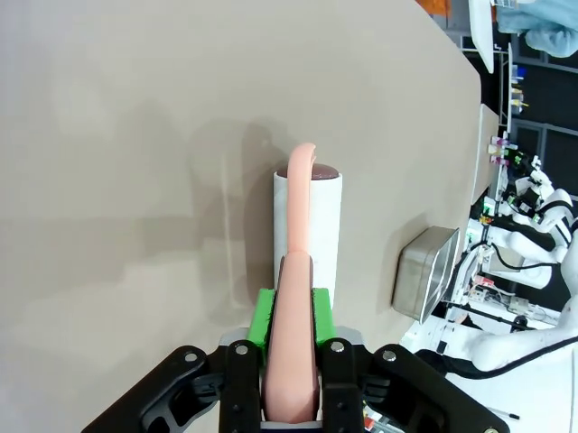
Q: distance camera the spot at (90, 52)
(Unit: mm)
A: 112
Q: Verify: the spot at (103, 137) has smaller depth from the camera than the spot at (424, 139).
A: Yep.
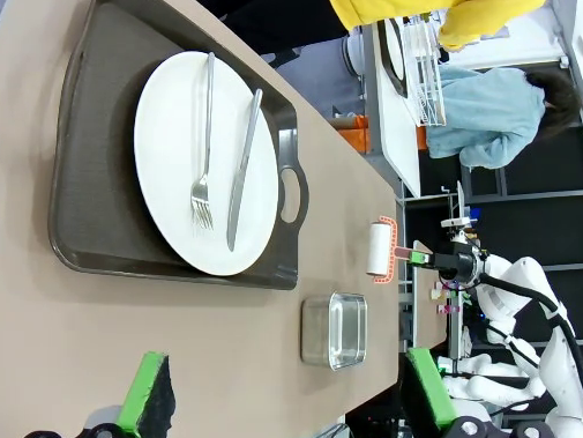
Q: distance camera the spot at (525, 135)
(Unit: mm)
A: 1751
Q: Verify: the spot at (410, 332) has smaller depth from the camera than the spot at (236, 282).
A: Nope.
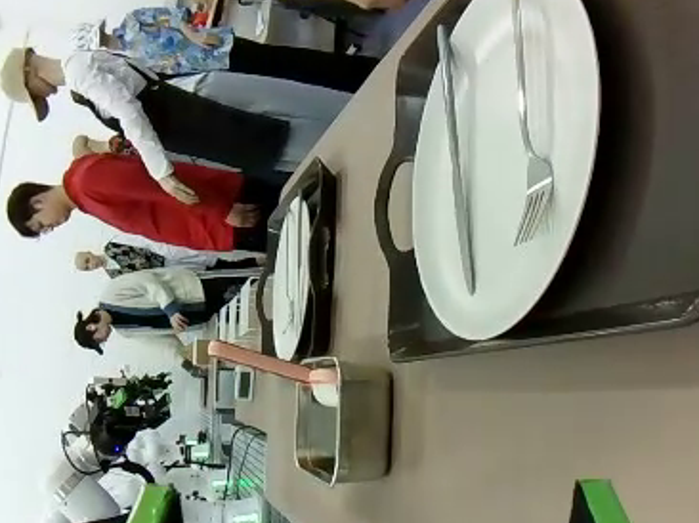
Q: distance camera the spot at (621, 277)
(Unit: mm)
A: 344
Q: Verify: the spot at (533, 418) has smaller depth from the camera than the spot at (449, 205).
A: Yep.
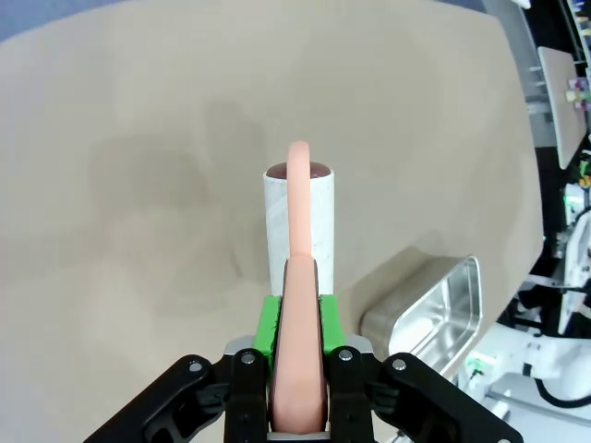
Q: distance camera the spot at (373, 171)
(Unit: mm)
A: 356
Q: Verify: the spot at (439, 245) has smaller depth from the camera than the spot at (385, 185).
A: Nope.
